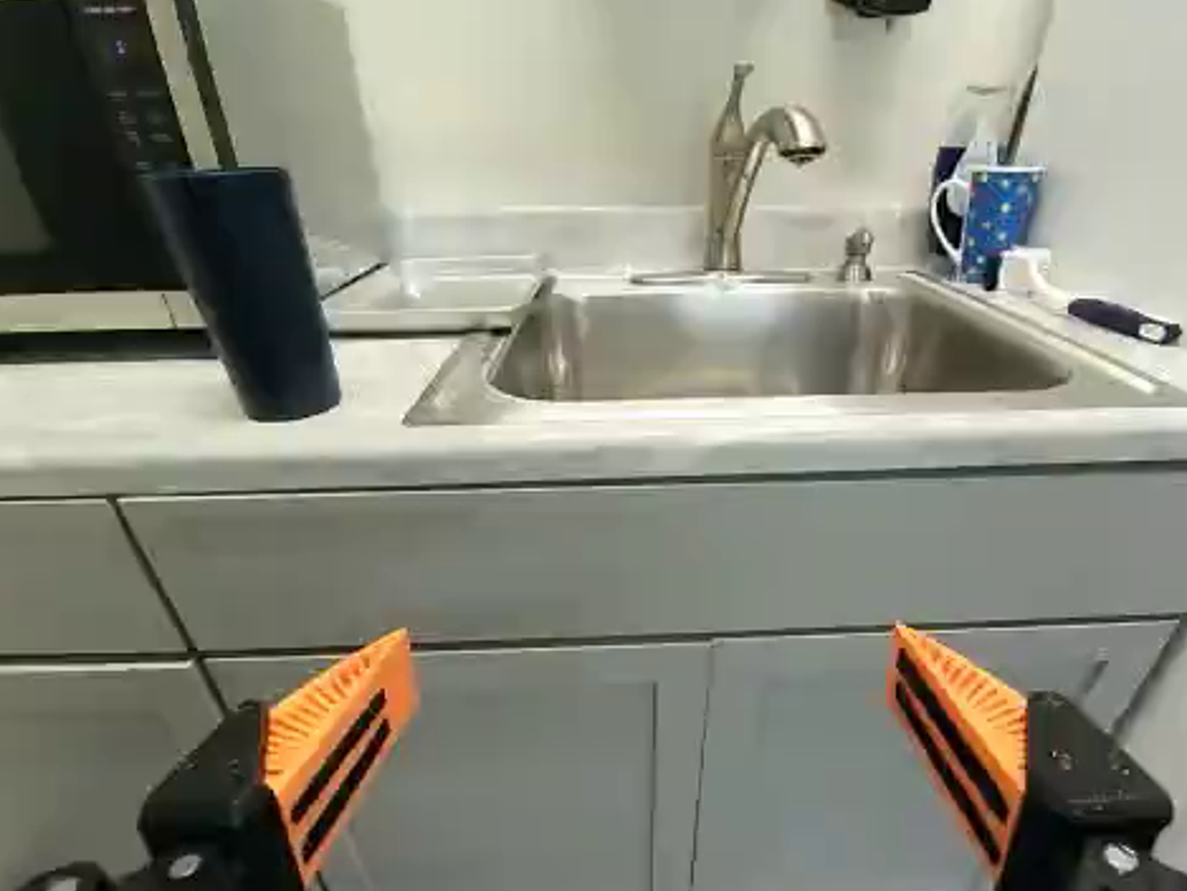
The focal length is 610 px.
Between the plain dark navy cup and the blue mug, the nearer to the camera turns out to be the plain dark navy cup.
